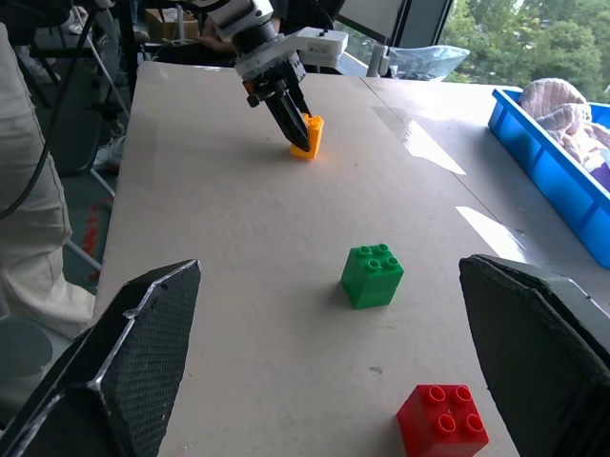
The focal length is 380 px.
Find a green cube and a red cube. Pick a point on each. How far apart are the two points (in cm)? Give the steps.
Green cube: pixel (372, 275), depth ~ 25.5 cm
Red cube: pixel (439, 418), depth ~ 18.0 cm
Difference in the image plane ~ 6.2 cm
Depth difference = 25.5 - 18.0 = 7.5 cm
Total distance = sqrt(difference in the image plane**2 + depth difference**2) = sqrt(6.2**2 + 7.5**2) = 9.7 cm
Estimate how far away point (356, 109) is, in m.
0.566
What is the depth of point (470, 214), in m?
0.392
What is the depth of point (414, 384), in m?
0.234
